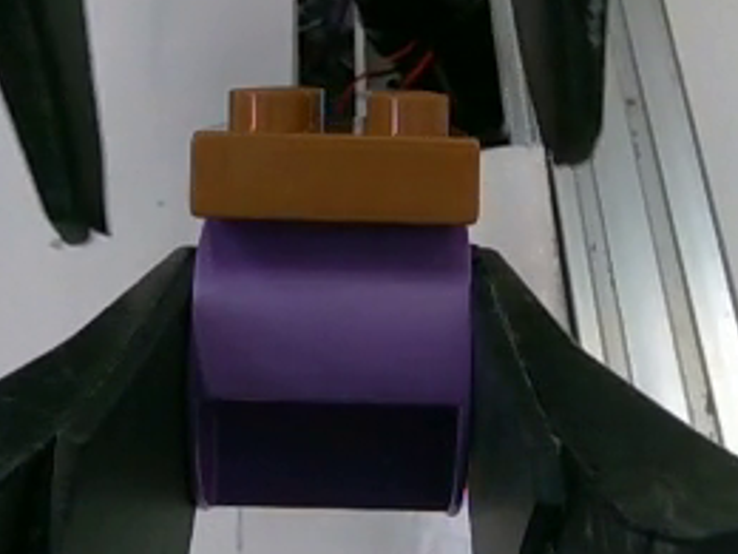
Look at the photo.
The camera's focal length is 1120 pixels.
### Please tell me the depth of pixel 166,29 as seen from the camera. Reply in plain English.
Depth: 26.2 in.

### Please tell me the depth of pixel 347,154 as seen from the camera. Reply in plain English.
Depth: 4.8 in.

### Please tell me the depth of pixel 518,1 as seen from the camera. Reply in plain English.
Depth: 6.2 in.

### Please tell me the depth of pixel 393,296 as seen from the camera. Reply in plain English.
Depth: 4.9 in.

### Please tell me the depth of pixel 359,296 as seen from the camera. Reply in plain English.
Depth: 4.9 in.

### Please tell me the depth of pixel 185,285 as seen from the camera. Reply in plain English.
Depth: 5.1 in.

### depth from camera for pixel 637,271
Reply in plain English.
Depth: 18.5 in.

